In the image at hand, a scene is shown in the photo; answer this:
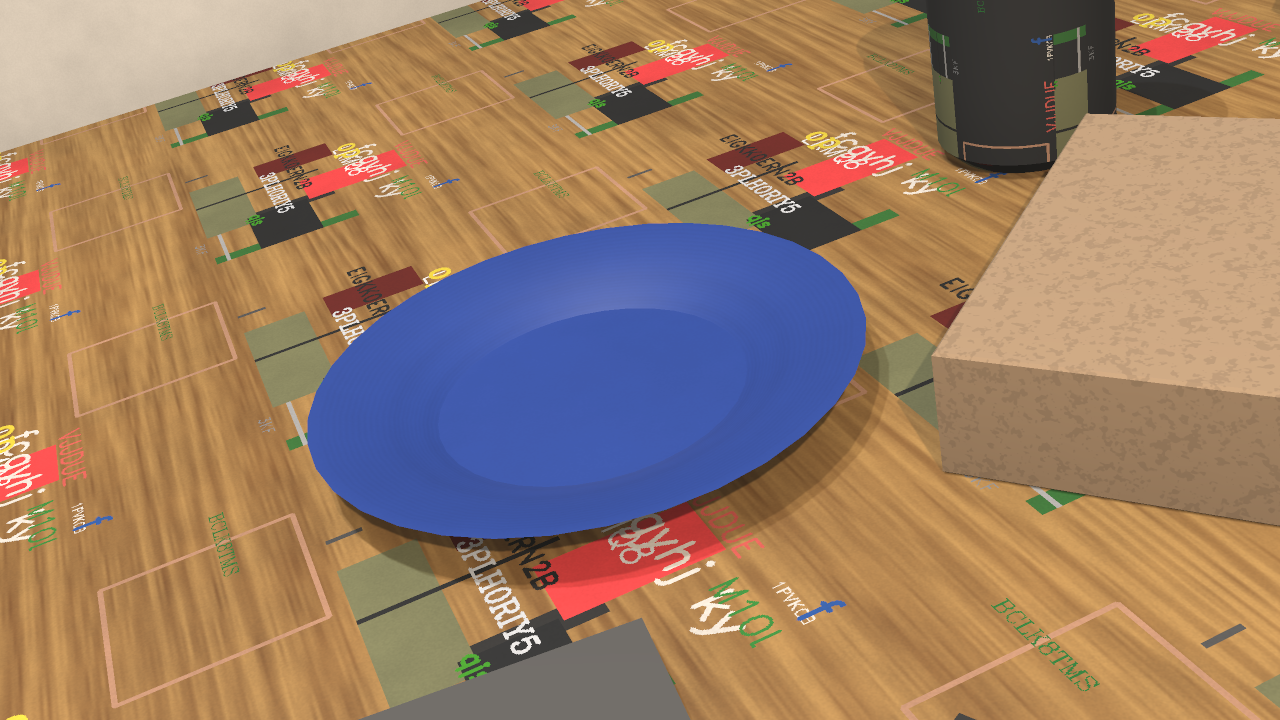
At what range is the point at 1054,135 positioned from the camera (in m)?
0.501

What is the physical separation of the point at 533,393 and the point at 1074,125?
0.218 m

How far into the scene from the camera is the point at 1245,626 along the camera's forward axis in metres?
0.311

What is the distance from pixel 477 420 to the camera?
1.433 ft

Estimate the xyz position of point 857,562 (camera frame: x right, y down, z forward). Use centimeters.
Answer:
(5.5, 5.1, 35.3)

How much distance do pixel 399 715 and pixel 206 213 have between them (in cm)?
37.1

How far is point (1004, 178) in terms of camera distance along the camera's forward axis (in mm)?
515

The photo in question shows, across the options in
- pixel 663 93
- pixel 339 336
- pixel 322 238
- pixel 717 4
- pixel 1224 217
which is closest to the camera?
pixel 1224 217

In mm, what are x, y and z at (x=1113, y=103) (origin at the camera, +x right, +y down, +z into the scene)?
(173, -93, 512)

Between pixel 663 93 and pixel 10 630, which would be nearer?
pixel 10 630

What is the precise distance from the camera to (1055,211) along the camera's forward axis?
40.7cm

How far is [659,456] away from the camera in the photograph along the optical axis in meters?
0.402

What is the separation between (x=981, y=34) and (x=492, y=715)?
11.70 inches

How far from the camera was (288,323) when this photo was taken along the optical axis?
1.732 ft

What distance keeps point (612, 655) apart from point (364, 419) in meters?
0.138

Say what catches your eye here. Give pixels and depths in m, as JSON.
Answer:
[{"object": "plate", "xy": [586, 380], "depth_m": 0.444}]

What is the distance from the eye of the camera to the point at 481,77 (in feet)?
2.375

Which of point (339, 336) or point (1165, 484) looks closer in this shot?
point (1165, 484)
